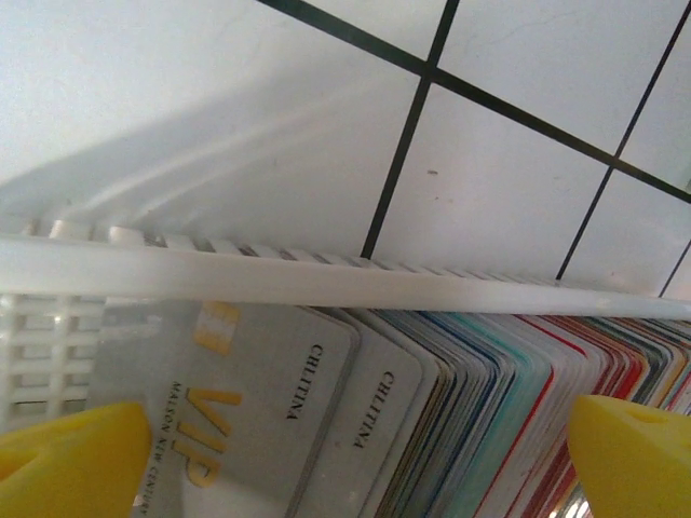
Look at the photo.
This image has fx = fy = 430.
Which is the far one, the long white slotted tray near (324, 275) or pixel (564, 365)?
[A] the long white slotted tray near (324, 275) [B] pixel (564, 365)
B
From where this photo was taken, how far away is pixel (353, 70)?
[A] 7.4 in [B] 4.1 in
B
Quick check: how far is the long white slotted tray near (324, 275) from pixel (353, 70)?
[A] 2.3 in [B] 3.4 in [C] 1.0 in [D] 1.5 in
A
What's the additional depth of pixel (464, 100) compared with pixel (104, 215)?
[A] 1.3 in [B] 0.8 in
A
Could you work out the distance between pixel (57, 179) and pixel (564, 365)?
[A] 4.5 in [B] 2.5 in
A
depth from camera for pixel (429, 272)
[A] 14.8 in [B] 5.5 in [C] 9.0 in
B
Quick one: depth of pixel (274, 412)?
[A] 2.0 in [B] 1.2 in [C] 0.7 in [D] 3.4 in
D
